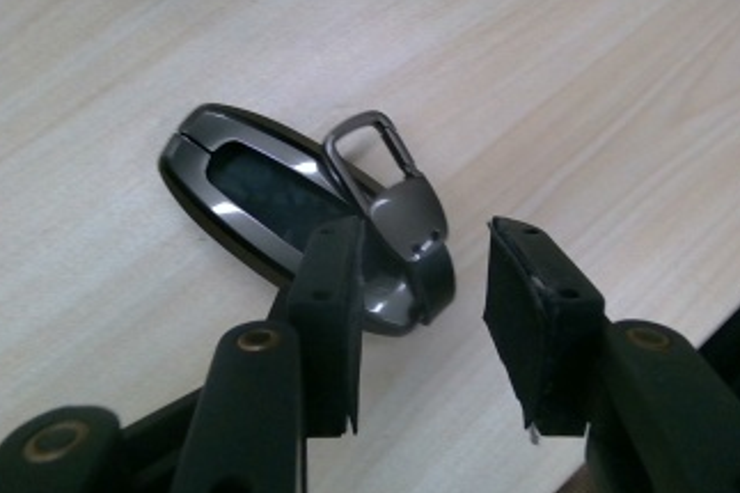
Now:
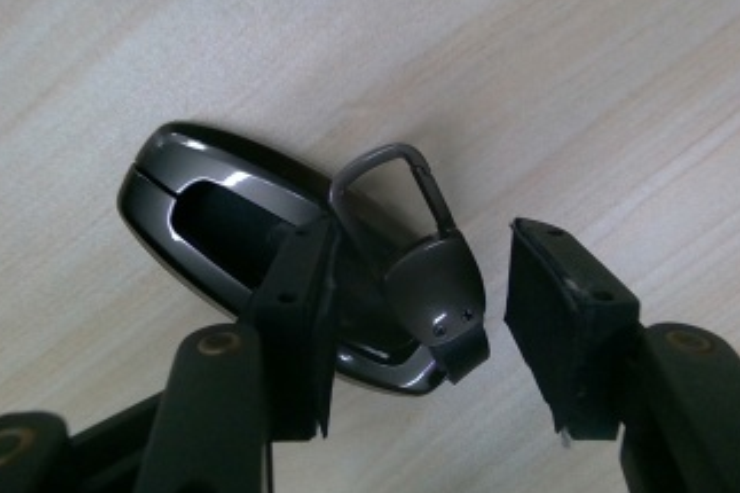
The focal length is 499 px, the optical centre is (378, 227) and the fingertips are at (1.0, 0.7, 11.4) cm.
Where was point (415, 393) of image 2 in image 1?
[396, 330]
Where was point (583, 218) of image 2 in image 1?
[517, 198]
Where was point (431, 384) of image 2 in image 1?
[411, 319]
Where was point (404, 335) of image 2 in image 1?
[385, 258]
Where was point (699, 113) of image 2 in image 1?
[586, 123]
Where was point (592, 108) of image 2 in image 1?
[512, 115]
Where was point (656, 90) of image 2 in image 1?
[555, 104]
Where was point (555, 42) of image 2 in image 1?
[482, 69]
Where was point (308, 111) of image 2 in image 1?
[308, 108]
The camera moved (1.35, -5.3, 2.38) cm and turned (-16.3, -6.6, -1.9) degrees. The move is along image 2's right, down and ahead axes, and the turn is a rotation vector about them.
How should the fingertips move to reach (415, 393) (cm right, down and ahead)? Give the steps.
In image 1: (396, 330)
Lens distortion: small
Without the rotation = (396, 330) rotated by (16.3, 6.6, 1.9) degrees = (453, 188)
Shift in y = 188 − 393 = -205 px
Pixels from centre = 188 − 227 = -39 px
Depth = (focal length × move down − pixels from centre × move ahead) ÷ shift = (499 × (-5.3) − (-39) × 2.38) ÷ (-205) = (-2644.7 − (-92.82)) ÷ (-205) = -2551.88 ÷ (-205) = 12.4 cm
Right of the camera = (x − centre x) × depth ÷ focal length = (415 − 378) × 12.4 ÷ 499 = 0.9 cm
Down from the camera = (y − centre y) × depth ÷ focal length = (393 − 227) × 12.4 ÷ 499 = 4.1 cm
Offset = (right, down, depth) − fingertips = (0.9, 4.1, 12.4) − (1.0, 0.7, 11.4) = (-0.1, 3.4, 1.0) cm
Is that point where the fingertips would close? no
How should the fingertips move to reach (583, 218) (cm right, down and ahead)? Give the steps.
In image 1: (517, 198)
Lens distortion: small
Without the rotation = (517, 198) rotated by (16.3, 6.6, 1.9) degrees = (596, 51)
Shift in y = 51 − 218 = -167 px
Pixels from centre = 51 − 227 = -176 px
Depth = (focal length × move down − pixels from centre × move ahead) ÷ shift = (499 × (-5.3) − (-176) × 2.38) ÷ (-167) = (-2644.7 − (-418.88)) ÷ (-167) = -2225.82 ÷ (-167) = 13.3 cm
Right of the camera = (x − centre x) × depth ÷ focal length = (583 − 378) × 13.3 ÷ 499 = 5.5 cm
Down from the camera = (y − centre y) × depth ÷ focal length = (218 − 227) × 13.3 ÷ 499 = -0.2 cm
Offset = (right, down, depth) − fingertips = (5.5, -0.2, 13.3) − (1.0, 0.7, 11.4) = (4.5, -0.9, 1.9) cm
Is that point where the fingertips would close? no
